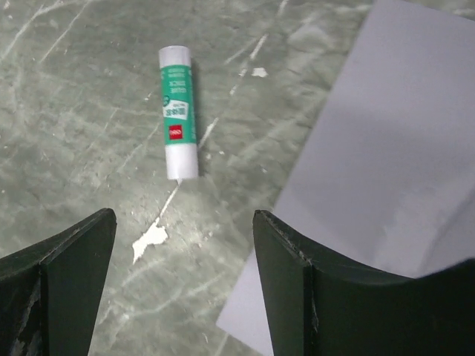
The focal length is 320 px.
Input: What is the forward (approach-axis) distance from the jaw tips to the glue stick at x=176, y=76? A rough figure will do.
Output: 4 inches.
Input: Tell me the along-axis distance from the gripper's tips to the green label at x=178, y=113. A rough figure will do.
Output: 3 inches.
